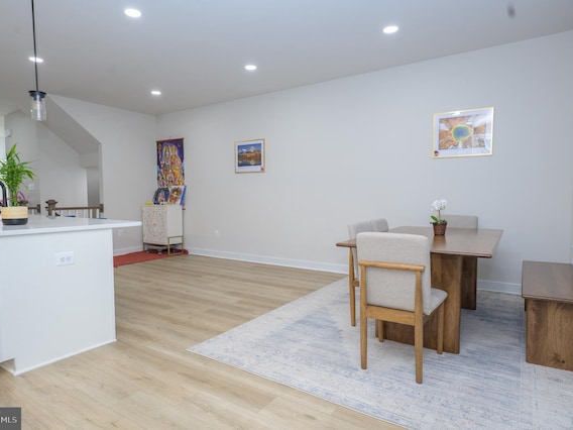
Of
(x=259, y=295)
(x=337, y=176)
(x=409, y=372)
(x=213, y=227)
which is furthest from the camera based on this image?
(x=213, y=227)

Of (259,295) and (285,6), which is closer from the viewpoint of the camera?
(285,6)

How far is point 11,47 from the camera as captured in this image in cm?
371

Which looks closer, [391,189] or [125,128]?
[391,189]

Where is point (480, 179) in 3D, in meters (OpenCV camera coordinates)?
(2.16, -0.40, 4.08)

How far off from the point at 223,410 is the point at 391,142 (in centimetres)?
374

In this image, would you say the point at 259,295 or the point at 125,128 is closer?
the point at 259,295

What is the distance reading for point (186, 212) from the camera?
22.2 ft

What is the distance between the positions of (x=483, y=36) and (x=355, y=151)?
184cm

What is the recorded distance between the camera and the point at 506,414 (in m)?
1.84

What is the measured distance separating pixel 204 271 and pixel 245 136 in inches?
89.2

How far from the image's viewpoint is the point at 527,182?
152 inches

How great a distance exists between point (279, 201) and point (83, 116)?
3.63m

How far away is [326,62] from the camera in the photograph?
14.2 feet

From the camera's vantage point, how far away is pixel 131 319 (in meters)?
3.23

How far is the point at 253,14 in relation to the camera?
315cm

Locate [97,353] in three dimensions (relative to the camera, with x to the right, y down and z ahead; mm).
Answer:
(-1357, 994, 2529)

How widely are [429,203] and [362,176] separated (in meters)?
0.91

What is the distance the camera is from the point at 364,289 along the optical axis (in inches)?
89.1

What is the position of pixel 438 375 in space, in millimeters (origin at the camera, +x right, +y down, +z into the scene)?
(924, 982, 2227)

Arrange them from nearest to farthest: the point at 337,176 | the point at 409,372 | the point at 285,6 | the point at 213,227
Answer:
the point at 409,372
the point at 285,6
the point at 337,176
the point at 213,227

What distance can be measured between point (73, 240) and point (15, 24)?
7.53ft

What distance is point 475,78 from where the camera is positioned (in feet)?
13.4
